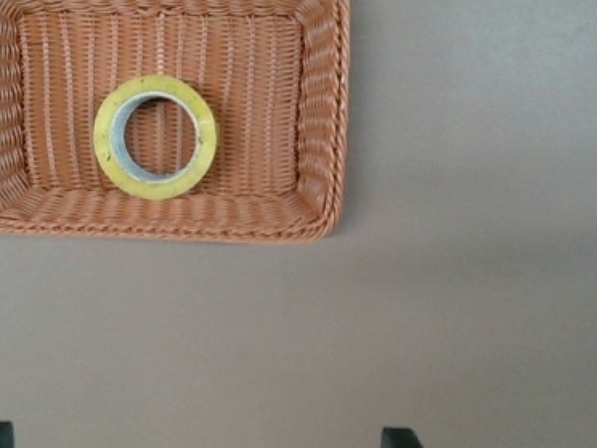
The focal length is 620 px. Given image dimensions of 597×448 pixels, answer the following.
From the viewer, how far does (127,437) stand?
661 mm

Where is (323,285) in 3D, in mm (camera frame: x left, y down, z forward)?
(-25, 63, 650)

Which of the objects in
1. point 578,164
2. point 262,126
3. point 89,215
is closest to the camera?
point 89,215

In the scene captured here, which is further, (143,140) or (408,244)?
(408,244)

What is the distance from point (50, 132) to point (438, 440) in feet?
1.718

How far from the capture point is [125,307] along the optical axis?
0.636 meters

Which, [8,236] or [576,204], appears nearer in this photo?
[8,236]

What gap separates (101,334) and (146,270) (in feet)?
0.281

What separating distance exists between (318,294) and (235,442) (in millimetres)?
188

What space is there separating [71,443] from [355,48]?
1.678 ft

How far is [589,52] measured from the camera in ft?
2.068

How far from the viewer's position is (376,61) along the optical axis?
614 mm

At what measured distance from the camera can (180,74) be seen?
0.594m

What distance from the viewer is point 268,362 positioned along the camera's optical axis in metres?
0.660

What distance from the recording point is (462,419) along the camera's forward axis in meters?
0.691

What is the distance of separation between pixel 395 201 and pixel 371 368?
180 mm

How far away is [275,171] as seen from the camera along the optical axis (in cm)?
61.8

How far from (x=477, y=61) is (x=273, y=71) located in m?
0.199

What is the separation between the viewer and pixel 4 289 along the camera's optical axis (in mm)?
622

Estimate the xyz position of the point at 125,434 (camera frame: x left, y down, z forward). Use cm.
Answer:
(18.8, 22.9, 66.0)

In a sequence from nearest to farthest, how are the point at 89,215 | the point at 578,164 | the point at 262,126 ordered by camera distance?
the point at 89,215 → the point at 262,126 → the point at 578,164

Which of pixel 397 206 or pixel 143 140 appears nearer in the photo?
pixel 143 140

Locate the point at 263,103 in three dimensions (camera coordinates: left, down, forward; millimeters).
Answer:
(34, -117, 606)
